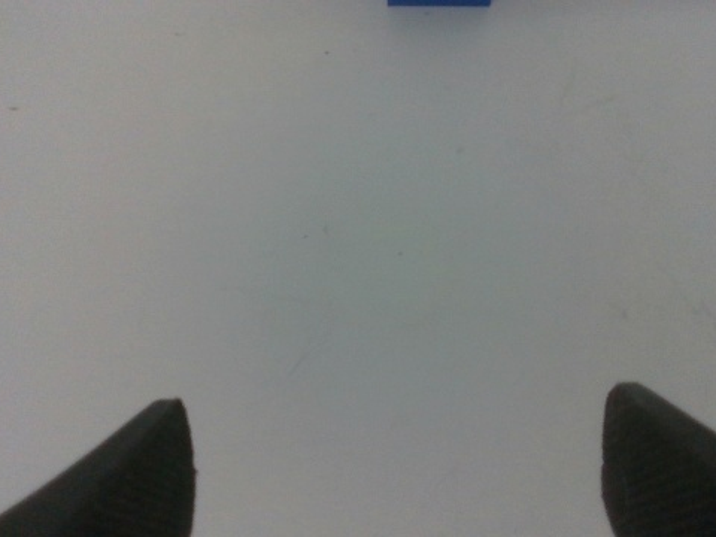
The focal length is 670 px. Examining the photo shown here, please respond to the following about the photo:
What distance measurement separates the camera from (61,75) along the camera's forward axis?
35.4cm

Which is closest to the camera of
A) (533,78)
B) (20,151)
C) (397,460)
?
(397,460)

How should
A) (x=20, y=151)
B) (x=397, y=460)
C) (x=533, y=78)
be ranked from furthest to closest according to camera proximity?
(x=20, y=151), (x=533, y=78), (x=397, y=460)

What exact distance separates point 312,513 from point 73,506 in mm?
237

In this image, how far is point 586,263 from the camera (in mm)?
308

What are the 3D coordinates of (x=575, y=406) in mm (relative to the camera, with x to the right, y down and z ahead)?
(97, 62, 298)

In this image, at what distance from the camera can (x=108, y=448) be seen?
98 millimetres

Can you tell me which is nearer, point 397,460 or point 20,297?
point 397,460

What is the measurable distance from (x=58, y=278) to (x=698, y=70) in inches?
12.72

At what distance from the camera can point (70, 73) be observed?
1.159ft

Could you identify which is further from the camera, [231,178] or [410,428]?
[231,178]

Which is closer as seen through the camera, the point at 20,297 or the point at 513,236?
the point at 513,236

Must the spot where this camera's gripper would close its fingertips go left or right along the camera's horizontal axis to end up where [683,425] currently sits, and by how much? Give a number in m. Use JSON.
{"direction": "right", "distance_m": 0.038}

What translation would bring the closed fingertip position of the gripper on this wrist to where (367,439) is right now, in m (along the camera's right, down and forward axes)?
(-0.005, 0.049, 0.189)

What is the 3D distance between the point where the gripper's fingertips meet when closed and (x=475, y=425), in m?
0.194

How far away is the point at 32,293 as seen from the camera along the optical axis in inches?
13.23

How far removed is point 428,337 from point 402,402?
1.25 inches

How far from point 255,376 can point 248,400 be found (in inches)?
0.45

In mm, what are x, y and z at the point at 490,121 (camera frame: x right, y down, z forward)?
(64, -71, 324)

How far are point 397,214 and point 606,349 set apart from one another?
0.375 feet

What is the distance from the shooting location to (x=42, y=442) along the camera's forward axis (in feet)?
1.062

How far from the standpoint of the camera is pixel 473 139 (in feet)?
1.061

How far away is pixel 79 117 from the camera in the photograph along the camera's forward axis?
348mm

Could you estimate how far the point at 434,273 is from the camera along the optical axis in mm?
315

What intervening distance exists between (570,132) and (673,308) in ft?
0.310

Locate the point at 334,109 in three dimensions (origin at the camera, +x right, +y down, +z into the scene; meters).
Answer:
(-0.011, -0.078, 0.334)

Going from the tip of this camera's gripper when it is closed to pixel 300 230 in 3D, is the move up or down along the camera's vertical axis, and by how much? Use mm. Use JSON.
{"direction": "up", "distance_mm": 48}
